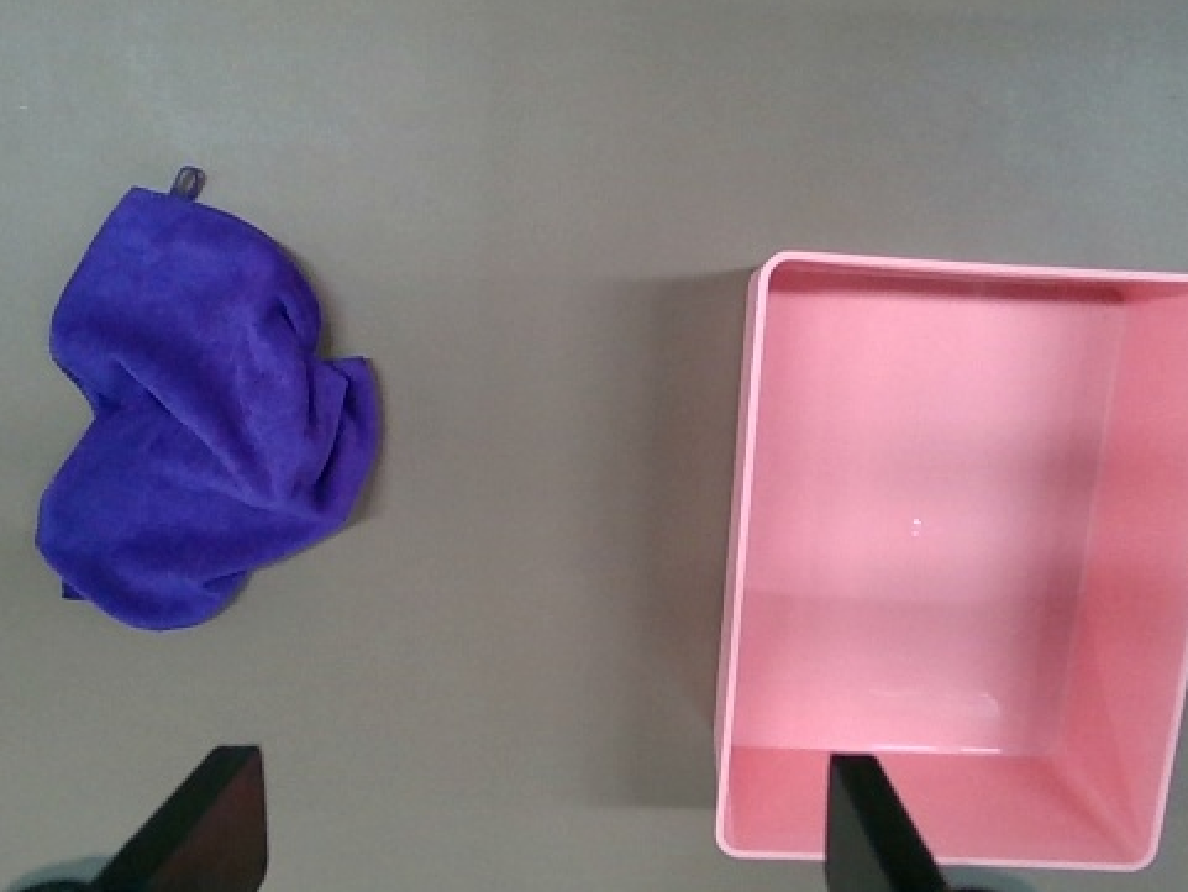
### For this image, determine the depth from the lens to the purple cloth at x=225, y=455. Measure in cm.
That's 53.5cm.

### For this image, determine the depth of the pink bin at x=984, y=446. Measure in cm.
That's 56.9cm.

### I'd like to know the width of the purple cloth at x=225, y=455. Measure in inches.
Best guess: 7.3in.

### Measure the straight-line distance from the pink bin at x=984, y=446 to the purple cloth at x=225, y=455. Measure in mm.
It's about 440mm.

